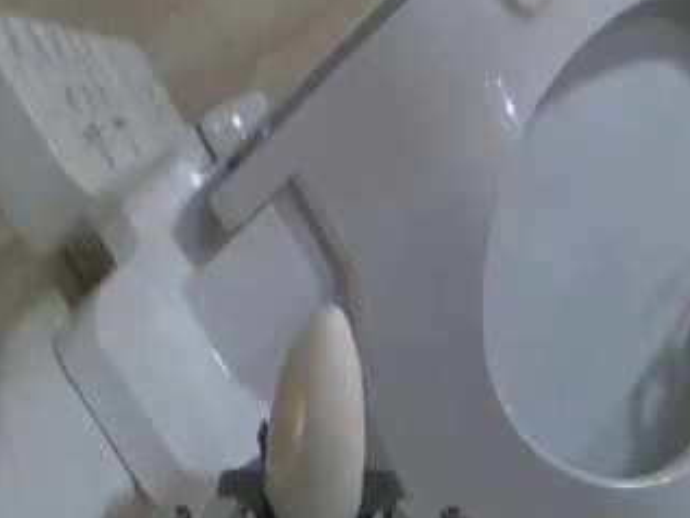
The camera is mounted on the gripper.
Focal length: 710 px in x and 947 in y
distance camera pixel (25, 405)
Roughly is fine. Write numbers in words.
thirty-five centimetres

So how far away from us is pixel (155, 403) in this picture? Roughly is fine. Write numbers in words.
forty centimetres

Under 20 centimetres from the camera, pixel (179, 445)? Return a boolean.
false

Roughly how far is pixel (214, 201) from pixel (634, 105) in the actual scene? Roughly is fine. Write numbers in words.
thirty-one centimetres

